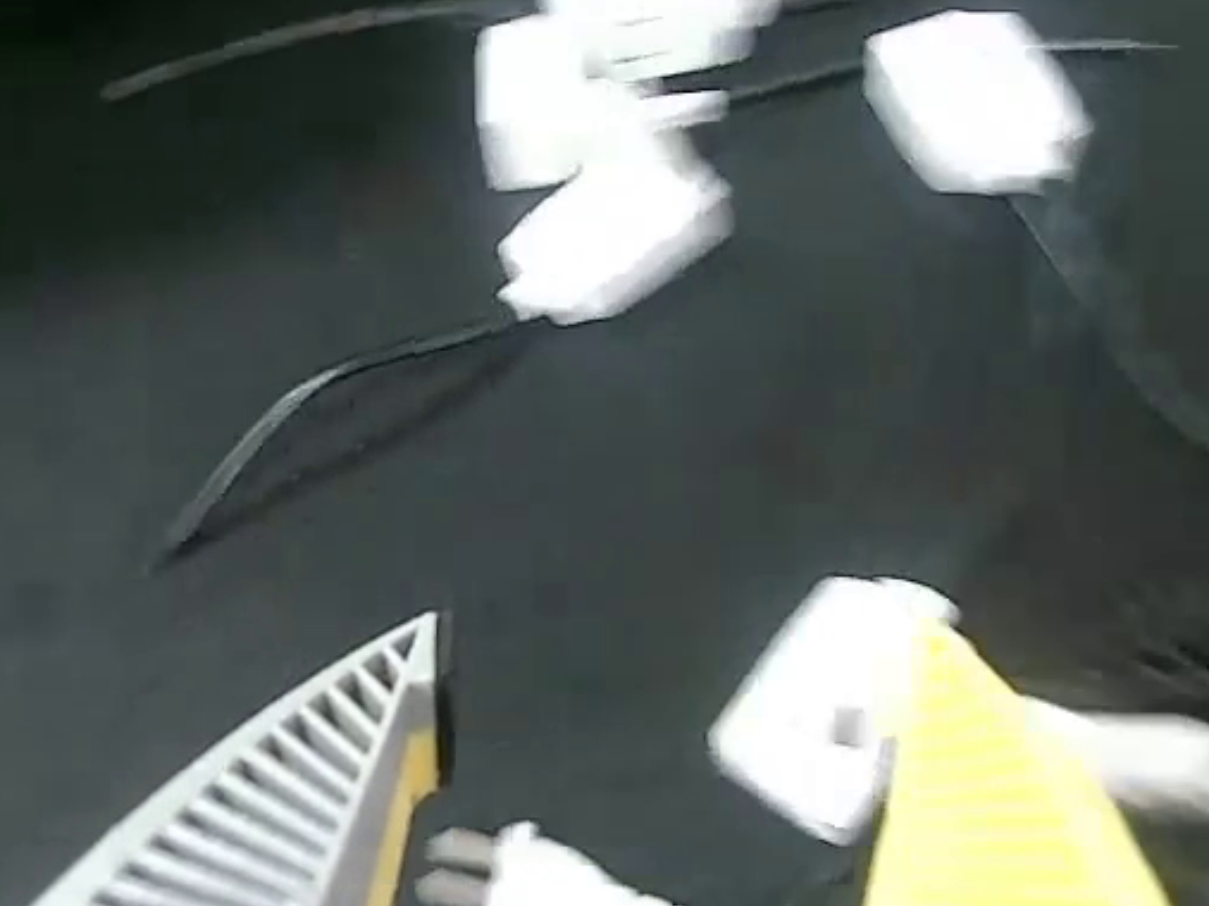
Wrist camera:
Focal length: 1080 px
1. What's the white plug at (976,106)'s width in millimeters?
around 47 mm
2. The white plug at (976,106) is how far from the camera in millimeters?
around 284 mm
